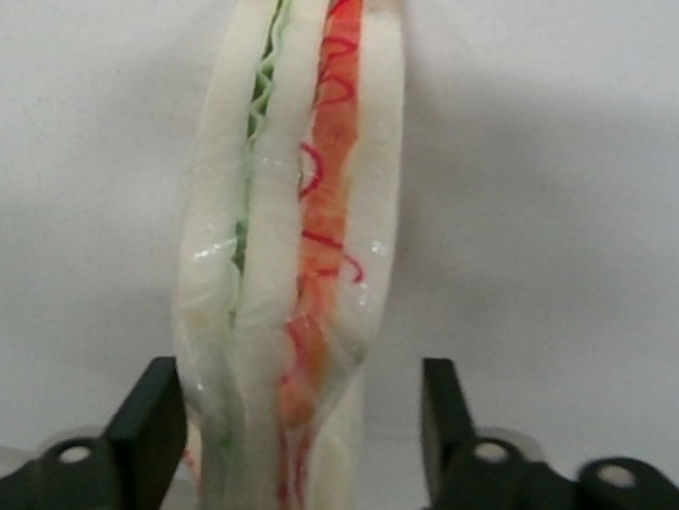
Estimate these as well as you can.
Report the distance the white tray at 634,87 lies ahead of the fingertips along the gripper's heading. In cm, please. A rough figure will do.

6

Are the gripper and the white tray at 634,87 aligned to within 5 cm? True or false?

False

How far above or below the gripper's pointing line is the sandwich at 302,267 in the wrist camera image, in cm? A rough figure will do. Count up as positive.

+3

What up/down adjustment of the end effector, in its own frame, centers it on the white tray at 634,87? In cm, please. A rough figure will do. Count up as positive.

+7

